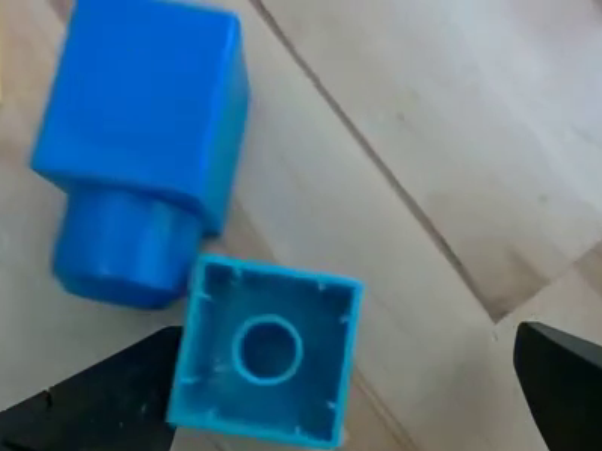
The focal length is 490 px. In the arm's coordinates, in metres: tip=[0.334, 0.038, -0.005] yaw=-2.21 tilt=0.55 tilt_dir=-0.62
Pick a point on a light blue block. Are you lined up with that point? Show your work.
Light blue block: pixel (267, 355)
Where the gripper would land: (363, 353)
Error right in the image ≈ -0.021 m
Error up in the image ≈ -0.001 m
Image right, in the arm's axes = (cos(yaw), sin(yaw)) = (cos(-2.21), sin(-2.21)) = (-0.597, -0.803)
Image up, in the arm's axes = (-sin(yaw), cos(yaw)) = (0.803, -0.597)
Move = error right × image right + error up × image up = -0.021 × (-0.597, -0.803) + (-0.001) × (0.803, -0.597) = (0.012, 0.017) m
New position = tip + move = (0.334, 0.038) + (0.012, 0.017) = (0.346, 0.055) m
Length of the move = √(0.012² + 0.017²) = 0.021 m
Lined up (within 0.02 m)? 0.021 ≥ 0.02, so no
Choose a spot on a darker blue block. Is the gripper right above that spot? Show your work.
Darker blue block: pixel (147, 136)
Where the gripper would land: (363, 353)
Error right in the image ≈ -0.042 m
Error up in the image ≈ 0.038 m
Image right, in the arm's axes = (cos(yaw), sin(yaw)) = (cos(-2.21), sin(-2.21)) = (-0.597, -0.803)
Image up, in the arm's axes = (-sin(yaw), cos(yaw)) = (0.803, -0.597)
Move = error right × image right + error up × image up = -0.042 × (-0.597, -0.803) + 0.038 × (0.803, -0.597) = (0.056, 0.011) m
New position = tip + move = (0.334, 0.038) + (0.056, 0.011) = (0.390, 0.049) m
Length of the move = √(0.056² + 0.011²) = 0.057 m
Lined up (within 0.02 m)? 0.057 ≥ 0.02, so no
